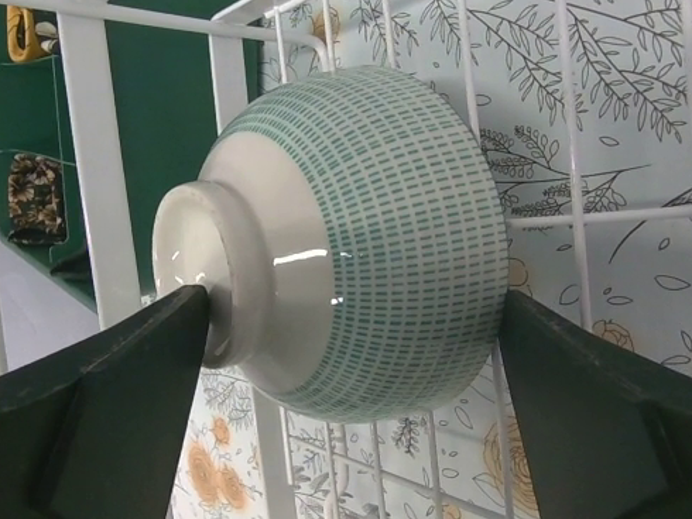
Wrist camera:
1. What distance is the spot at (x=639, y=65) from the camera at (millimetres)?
151 millimetres
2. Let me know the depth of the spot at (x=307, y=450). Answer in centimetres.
30.4 centimetres
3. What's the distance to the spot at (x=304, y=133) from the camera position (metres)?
0.133 metres
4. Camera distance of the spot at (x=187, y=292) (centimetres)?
13.8 centimetres
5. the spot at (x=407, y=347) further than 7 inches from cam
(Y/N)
N
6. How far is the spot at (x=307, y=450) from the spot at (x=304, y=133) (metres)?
0.217 metres
